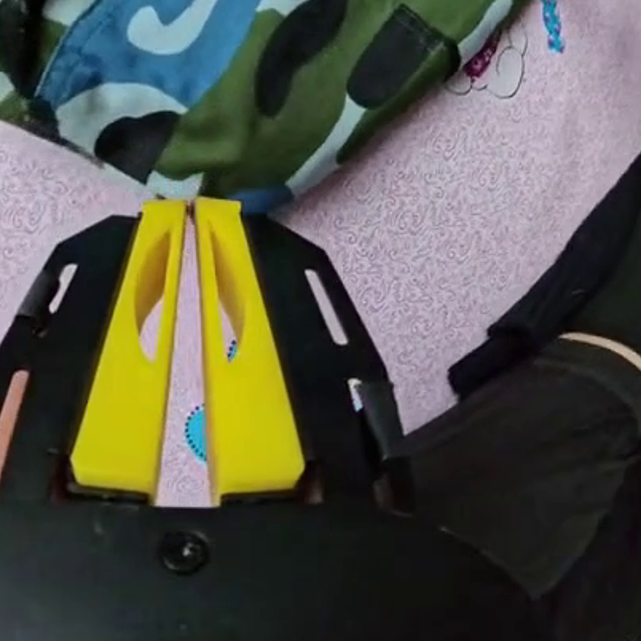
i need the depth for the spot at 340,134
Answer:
20.2 cm
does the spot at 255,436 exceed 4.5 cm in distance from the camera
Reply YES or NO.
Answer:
YES
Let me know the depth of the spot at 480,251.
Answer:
29.2 cm
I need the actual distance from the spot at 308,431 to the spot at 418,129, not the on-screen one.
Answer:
23.1 cm
